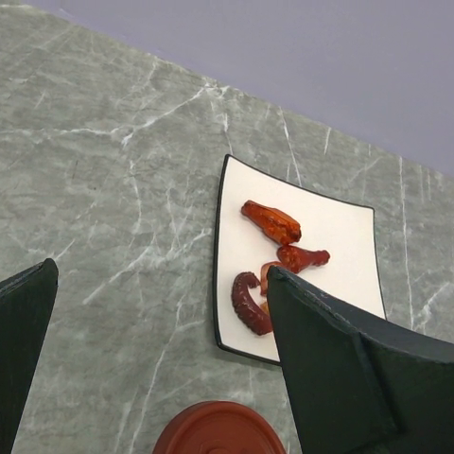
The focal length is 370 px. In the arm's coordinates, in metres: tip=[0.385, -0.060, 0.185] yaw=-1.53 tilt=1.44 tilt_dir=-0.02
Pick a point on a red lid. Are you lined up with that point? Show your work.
Red lid: pixel (210, 427)
Going straight down, the gripper lands at: (79, 357)
Error right in the image ≈ 0.103 m
Error up in the image ≈ -0.045 m
Image right, in the arm's axes = (cos(yaw), sin(yaw)) = (cos(-1.53), sin(-1.53)) = (0.041, -0.999)
Image up, in the arm's axes = (-sin(yaw), cos(yaw)) = (0.999, 0.041)
Move = error right · image right + error up · image up = 0.103 · (0.041, -0.999) + (-0.045) · (0.999, 0.041) = (-0.041, -0.105) m
Target = tip + move = (0.385, -0.060) + (-0.041, -0.105) = (0.344, -0.165) m
Distance to move = √((-0.041)² + (-0.105)²) = 0.113 m
Lined up (within 0.02 m)? 0.113 ≥ 0.02, so no
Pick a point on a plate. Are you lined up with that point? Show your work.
Plate: pixel (337, 226)
Going straight down, the gripper lands at: (79, 357)
Error right in the image ≈ 0.274 m
Error up in the image ≈ 0.171 m
Image right, in the arm's axes = (cos(yaw), sin(yaw)) = (cos(-1.53), sin(-1.53)) = (0.041, -0.999)
Image up, in the arm's axes = (-sin(yaw), cos(yaw)) = (0.999, 0.041)
Move = error right · image right + error up · image up = 0.274 · (0.041, -0.999) + 0.171 · (0.999, 0.041) = (0.182, -0.267) m
Target = tip + move = (0.385, -0.060) + (0.182, -0.267) = (0.567, -0.327) m
Distance to move = √(0.182² + (-0.267)²) = 0.323 m
Lined up (within 0.02 m)? 0.323 ≥ 0.02, so no
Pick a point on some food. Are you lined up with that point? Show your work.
Food: pixel (296, 259)
Going straight down, the gripper lands at: (79, 357)
Error right in the image ≈ 0.201 m
Error up in the image ≈ 0.111 m
Image right, in the arm's axes = (cos(yaw), sin(yaw)) = (cos(-1.53), sin(-1.53)) = (0.041, -0.999)
Image up, in the arm's axes = (-sin(yaw), cos(yaw)) = (0.999, 0.041)
Move = error right · image right + error up · image up = 0.201 · (0.041, -0.999) + 0.111 · (0.999, 0.041) = (0.119, -0.196) m
Target = tip + move = (0.385, -0.060) + (0.119, -0.196) = (0.504, -0.256) m
Distance to move = √(0.119² + (-0.196)²) = 0.229 m
Lined up (within 0.02 m)? 0.229 ≥ 0.02, so no
